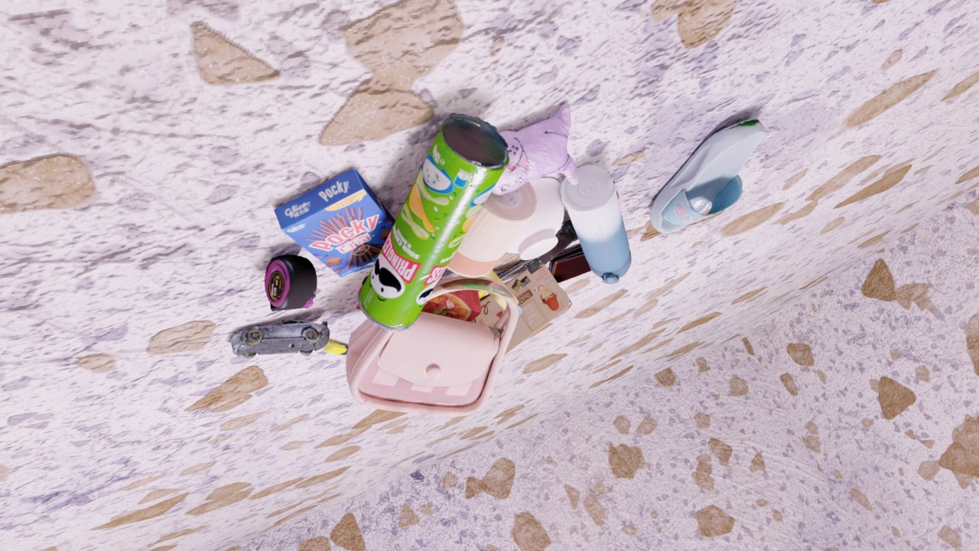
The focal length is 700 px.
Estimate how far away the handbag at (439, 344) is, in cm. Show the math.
Edge pixels: (348, 343), (508, 343)
Real span parallel to the image plane ~ 20.1 cm
Apparent span = 508 - 348 = 160 px
Depth = focal length * real span / apparent span = 700 * 20.1 / 160 = 87.9 cm
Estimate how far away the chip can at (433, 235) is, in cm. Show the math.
Edge pixels: (484, 121), (381, 326)
Real span parallel to the image plane ~ 22.5 cm
Apparent span = sqrt((484 - 381)**2 + (326 - 121)**2) = 229 px
Depth = focal length * real span / apparent span = 700 * 22.5 / 229 = 68.8 cm
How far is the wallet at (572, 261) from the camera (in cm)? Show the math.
Edge pixels: (551, 271), (585, 257)
Real span parallel to the image plane ~ 6.1 cm
Apparent span = sqrt((585 - 551)**2 + (271 - 257)**2) = 37 px
Depth = focal length * real span / apparent span = 700 * 6.1 / 37 = 115.4 cm
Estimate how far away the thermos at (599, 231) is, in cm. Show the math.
Edge pixels: (577, 168), (621, 276)
Real span parallel to the image plane ~ 15.3 cm
Apparent span = sqrt((621 - 577)**2 + (276 - 168)**2) = 117 px
Depth = focal length * real span / apparent span = 700 * 15.3 / 117 = 91.5 cm
